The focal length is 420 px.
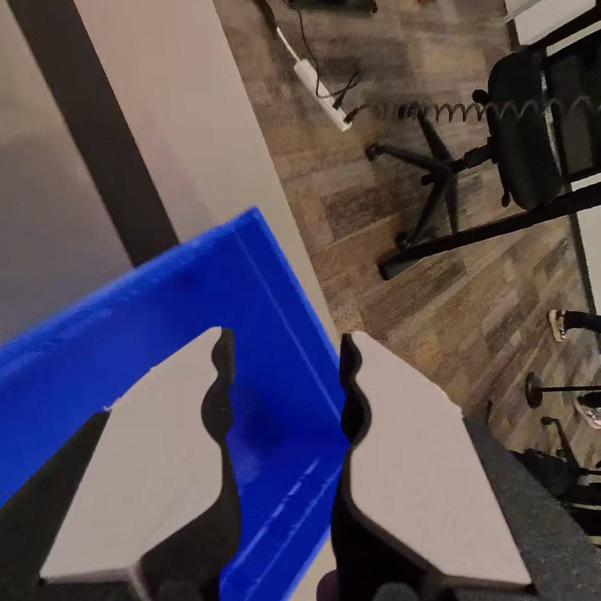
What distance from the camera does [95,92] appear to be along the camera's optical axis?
33.2cm

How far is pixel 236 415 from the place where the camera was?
354mm

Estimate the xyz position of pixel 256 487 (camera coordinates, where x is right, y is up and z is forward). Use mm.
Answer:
(-38, -164, 337)

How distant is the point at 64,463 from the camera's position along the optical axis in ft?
0.239

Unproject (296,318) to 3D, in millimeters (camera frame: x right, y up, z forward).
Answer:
(-4, -16, 309)

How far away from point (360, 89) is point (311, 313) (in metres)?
1.857

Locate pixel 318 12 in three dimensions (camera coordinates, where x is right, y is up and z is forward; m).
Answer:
(0.064, 1.061, 1.806)

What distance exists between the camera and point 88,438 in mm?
79

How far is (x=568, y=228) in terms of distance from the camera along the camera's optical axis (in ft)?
12.626

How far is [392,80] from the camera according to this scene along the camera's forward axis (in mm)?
2130

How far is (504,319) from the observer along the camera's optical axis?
2.665 metres

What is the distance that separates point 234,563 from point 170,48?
417 millimetres

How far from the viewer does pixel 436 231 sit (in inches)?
85.72

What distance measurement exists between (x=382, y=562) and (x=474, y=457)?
0.029 metres

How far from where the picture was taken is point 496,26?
10.513 feet
